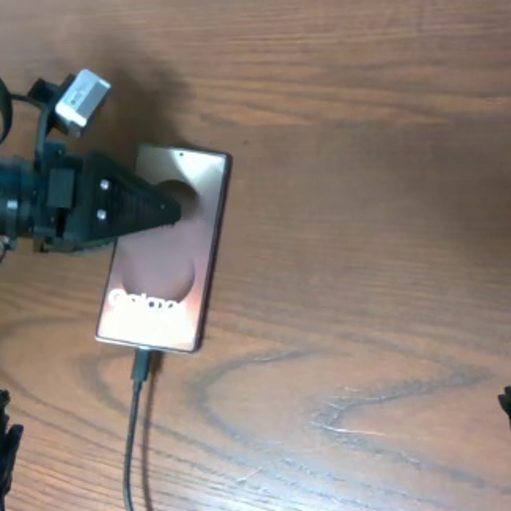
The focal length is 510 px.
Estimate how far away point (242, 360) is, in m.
0.371
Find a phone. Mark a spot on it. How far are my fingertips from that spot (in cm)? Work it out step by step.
Where the fingertips would meet: pixel (240, 424), depth ≈ 9.5 cm
Phone: pixel (164, 255), depth ≈ 41.4 cm
Forward = object depth - fingertip depth = 41.4 - 9.5 = 31.9 cm
Right of the fingertips ≈ -6.3 cm
Down from the fingertips ≈ -2.0 cm
Distance = √(forward² + right² + down²) = √(31.9² + (-6.3)² + (-2.0)²) = 32.6 cm
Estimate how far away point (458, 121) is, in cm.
37.7
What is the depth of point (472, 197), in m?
0.356
